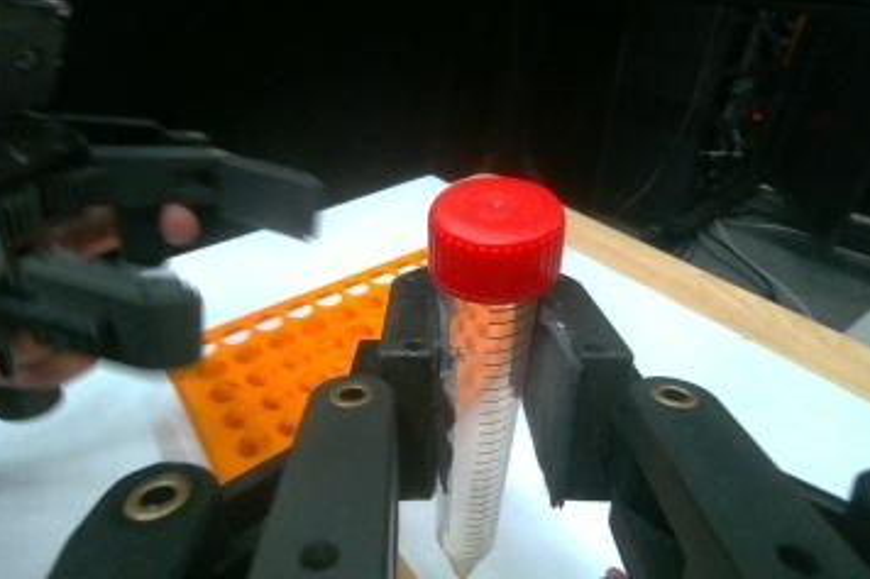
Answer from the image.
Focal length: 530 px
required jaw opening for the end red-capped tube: 0.02 meters
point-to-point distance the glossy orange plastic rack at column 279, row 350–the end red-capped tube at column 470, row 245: 0.28 meters
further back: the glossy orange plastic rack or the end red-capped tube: The glossy orange plastic rack
